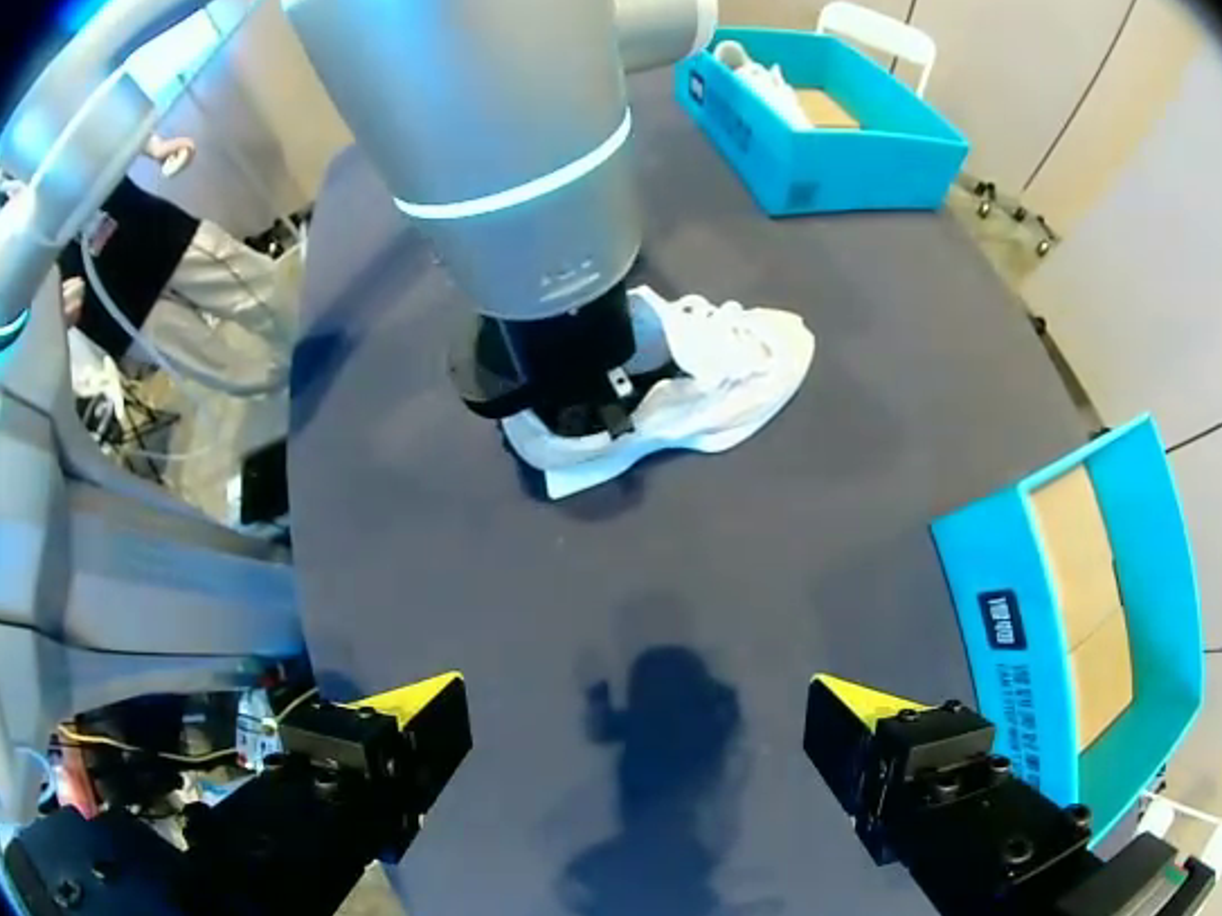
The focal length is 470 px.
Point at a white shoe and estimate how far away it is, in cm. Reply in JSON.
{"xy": [739, 356], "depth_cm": 37.0}
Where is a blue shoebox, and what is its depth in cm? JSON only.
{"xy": [901, 160], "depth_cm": 40.4}
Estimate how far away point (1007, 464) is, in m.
0.42
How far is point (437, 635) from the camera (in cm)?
40.0
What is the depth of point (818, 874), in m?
0.33
